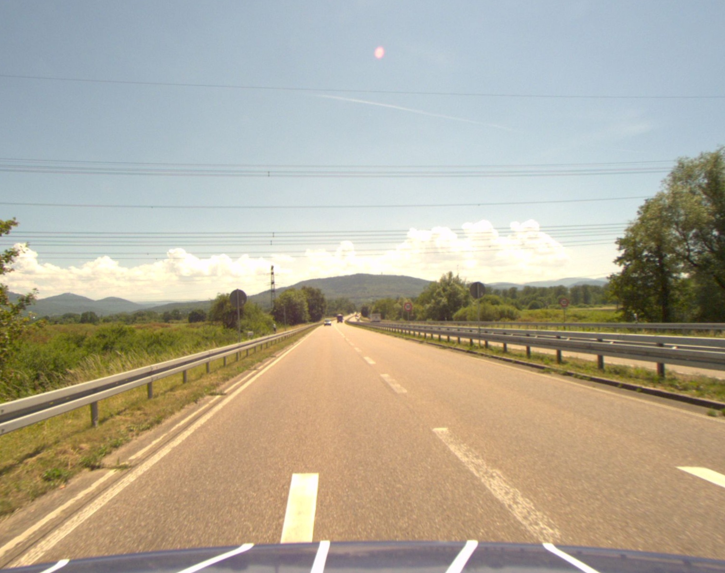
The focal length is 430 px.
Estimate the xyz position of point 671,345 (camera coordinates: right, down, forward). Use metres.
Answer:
(6.40, 1.27, 9.65)

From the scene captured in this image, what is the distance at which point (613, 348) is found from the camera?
1066 centimetres

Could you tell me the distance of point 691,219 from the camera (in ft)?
110

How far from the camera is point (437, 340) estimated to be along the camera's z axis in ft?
77.5

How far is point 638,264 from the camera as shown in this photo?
134 feet

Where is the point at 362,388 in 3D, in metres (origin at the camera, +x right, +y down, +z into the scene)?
(-0.04, 2.23, 9.29)

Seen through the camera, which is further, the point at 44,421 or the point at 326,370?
the point at 326,370

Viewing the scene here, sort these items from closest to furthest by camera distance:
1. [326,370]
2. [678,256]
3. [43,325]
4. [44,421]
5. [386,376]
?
[44,421] < [43,325] < [386,376] < [326,370] < [678,256]

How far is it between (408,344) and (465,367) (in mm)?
8745

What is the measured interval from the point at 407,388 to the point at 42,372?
71.7 feet

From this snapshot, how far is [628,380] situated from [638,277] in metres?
39.5

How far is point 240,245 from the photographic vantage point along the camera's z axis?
49464 mm

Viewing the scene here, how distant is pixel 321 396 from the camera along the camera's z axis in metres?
9.13

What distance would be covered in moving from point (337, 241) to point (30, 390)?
38497mm

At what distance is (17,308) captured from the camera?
8.24 m

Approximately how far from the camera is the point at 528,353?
14.4 meters

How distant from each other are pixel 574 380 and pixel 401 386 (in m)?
3.87

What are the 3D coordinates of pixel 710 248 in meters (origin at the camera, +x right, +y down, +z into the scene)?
(25.96, -2.63, 35.69)

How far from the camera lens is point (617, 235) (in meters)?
43.7

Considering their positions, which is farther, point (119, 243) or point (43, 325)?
point (119, 243)

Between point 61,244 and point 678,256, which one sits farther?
point 61,244

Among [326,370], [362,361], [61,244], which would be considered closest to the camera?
[326,370]

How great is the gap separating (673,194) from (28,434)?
40.3m
